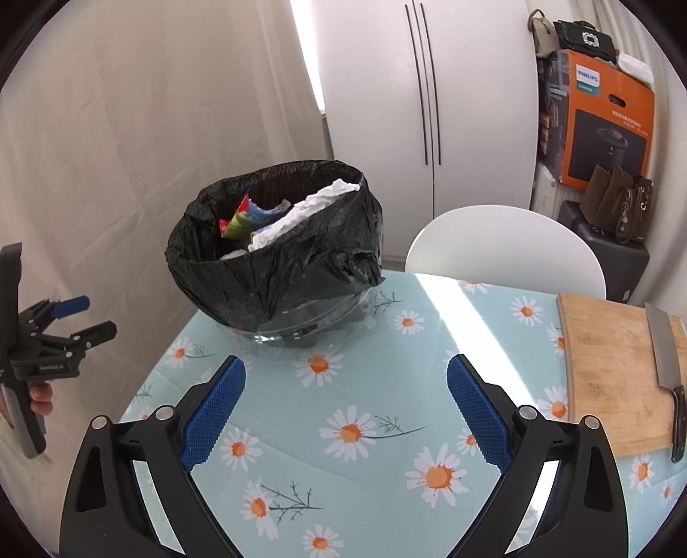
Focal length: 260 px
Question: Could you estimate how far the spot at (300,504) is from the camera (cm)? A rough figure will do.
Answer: It's 19cm away.

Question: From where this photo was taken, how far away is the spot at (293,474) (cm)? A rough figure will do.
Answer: The camera is 22cm from the spot at (293,474).

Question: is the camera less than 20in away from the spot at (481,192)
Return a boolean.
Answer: False

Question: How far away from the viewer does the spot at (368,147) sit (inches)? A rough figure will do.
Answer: 45in from the camera.

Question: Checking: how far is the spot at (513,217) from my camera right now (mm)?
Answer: Roughly 388mm.

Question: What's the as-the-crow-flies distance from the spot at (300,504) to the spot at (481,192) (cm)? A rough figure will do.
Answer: The distance is about 131cm.

